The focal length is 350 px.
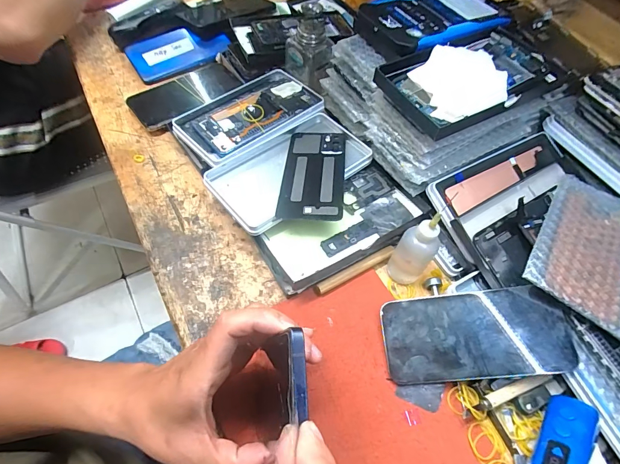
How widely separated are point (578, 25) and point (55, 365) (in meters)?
0.66

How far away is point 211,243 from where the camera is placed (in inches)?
15.79

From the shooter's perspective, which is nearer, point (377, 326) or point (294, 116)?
point (377, 326)

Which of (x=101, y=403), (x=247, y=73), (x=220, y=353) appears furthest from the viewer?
(x=247, y=73)

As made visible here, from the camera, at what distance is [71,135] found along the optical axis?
0.68 metres

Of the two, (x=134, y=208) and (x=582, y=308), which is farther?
(x=134, y=208)

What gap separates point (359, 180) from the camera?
0.43 m

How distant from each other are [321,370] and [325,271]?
0.309 feet

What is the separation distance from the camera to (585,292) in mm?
311

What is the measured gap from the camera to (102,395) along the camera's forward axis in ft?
0.89

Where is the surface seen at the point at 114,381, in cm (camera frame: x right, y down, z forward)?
(-15.4, 11.8, 27.8)

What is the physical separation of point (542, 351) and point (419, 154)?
0.21 m

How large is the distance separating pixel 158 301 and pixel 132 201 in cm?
77.7

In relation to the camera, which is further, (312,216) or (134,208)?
(134,208)

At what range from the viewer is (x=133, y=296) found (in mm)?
1071

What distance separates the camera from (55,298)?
102.6 centimetres

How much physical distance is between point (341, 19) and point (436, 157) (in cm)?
36.2

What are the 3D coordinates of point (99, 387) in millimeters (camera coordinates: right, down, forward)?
(-164, 121, 276)

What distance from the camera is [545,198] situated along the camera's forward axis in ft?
1.26

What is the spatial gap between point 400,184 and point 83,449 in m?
0.43

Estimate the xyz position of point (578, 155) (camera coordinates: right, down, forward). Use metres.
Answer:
(0.311, -0.088, 0.410)

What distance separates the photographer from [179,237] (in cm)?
40.1

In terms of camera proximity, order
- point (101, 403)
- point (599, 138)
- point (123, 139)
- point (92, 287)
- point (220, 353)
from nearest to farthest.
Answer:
1. point (220, 353)
2. point (101, 403)
3. point (599, 138)
4. point (123, 139)
5. point (92, 287)
